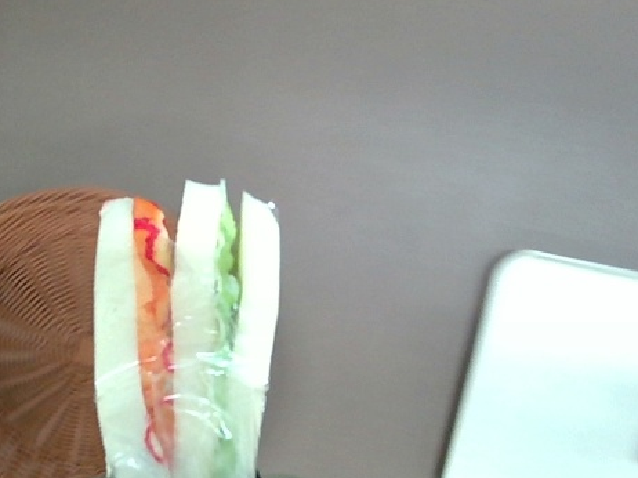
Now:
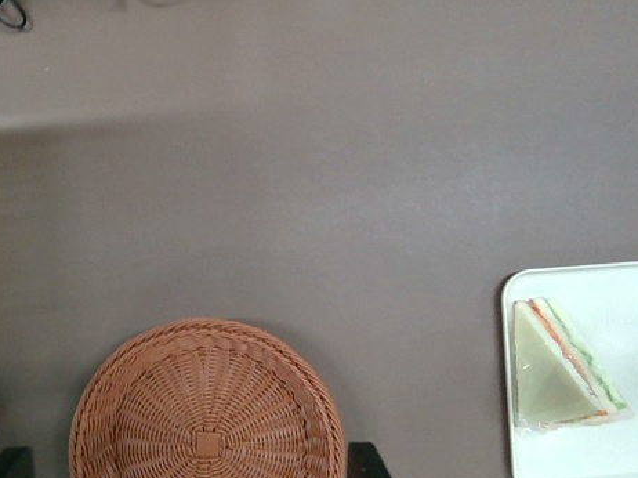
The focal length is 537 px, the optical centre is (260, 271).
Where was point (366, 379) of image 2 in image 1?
[303, 327]
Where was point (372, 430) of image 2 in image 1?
[293, 389]
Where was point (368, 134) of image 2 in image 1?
[392, 27]
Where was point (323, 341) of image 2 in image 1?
hidden
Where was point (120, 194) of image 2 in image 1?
[62, 14]
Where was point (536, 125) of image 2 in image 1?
[601, 75]
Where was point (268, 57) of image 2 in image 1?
out of view
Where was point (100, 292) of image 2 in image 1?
[6, 131]
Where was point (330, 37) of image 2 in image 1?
out of view
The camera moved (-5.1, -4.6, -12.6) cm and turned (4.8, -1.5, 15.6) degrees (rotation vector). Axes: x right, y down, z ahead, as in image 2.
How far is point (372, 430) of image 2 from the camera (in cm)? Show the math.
In image 1: (293, 389)
Lens distortion: small
Corrected for the turn = (293, 389) rotated by (-4.8, 1.5, -15.6) degrees = (345, 421)
Disparity in x = 345 - 372 = -27 px
Pixels from centre = 345 - 260 = 85 px
Depth = (focal length * move right - pixels from centre * move ahead) / disparity = (537 * (-5.1) - 85 * (-12.6)) / (-27) = (-2738.7 - (-1071)) / (-27) = -1667.7 / (-27) = 61.8 cm
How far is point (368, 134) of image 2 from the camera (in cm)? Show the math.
In image 1: (392, 27)
Lens distortion: small
Corrected for the turn = (392, 27) rotated by (-4.8, 1.5, -15.6) degrees = (339, 51)
Disparity in y = 51 - 134 = -83 px
Pixels from centre = 51 - 271 = -220 px
Depth = (focal length * move down - pixels from centre * move ahead) / disparity = (537 * (-4.6) - (-220) * (-12.6)) / (-83) = (-2470.2 - 2772) / (-83) = -5242.2 / (-83) = 63.2 cm
